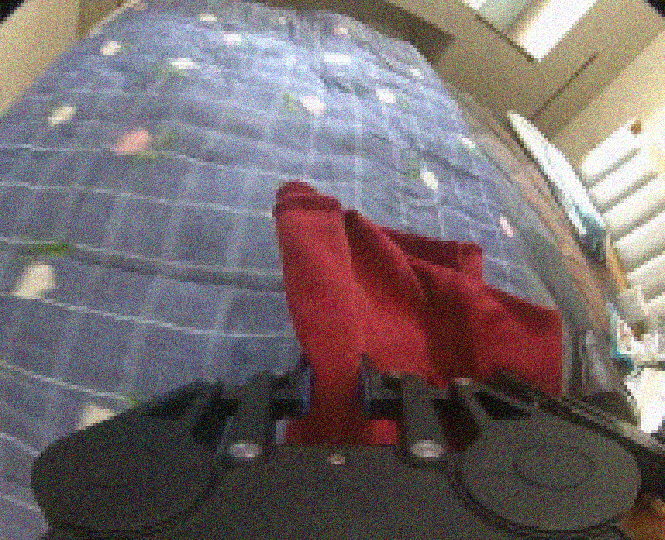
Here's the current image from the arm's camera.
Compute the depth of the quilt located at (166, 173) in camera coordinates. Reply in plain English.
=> It's 30.2 centimetres away.
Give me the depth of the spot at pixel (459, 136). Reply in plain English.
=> It's about 61.0 centimetres away.
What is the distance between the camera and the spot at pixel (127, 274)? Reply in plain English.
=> 24.3 centimetres from the camera.
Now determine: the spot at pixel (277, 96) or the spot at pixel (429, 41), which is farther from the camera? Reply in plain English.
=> My answer is the spot at pixel (429, 41).
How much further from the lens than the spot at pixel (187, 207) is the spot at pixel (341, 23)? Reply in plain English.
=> by 37.7 centimetres
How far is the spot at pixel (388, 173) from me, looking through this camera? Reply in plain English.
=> 43.6 centimetres from the camera.
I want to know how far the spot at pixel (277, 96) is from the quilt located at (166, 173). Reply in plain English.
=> About 25.9 centimetres, straight-line.
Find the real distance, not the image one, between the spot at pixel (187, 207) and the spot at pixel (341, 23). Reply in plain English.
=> Looks like 80.9 centimetres.
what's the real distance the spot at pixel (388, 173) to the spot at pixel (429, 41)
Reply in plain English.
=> Best guess: 154.8 centimetres.
